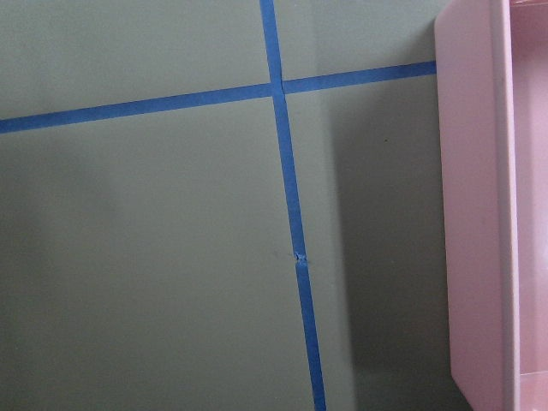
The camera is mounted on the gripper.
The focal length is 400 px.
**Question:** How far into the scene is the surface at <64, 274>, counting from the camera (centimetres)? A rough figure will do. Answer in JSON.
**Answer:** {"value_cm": 32}

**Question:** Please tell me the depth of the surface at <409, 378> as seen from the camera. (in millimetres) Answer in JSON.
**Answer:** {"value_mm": 339}

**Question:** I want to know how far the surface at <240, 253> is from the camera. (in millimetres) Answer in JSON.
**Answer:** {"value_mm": 320}

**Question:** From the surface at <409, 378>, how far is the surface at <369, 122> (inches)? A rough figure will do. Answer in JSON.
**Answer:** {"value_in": 9}

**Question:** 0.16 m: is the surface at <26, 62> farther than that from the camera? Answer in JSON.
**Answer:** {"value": true}

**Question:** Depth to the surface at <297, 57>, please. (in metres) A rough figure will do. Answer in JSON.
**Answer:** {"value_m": 0.30}

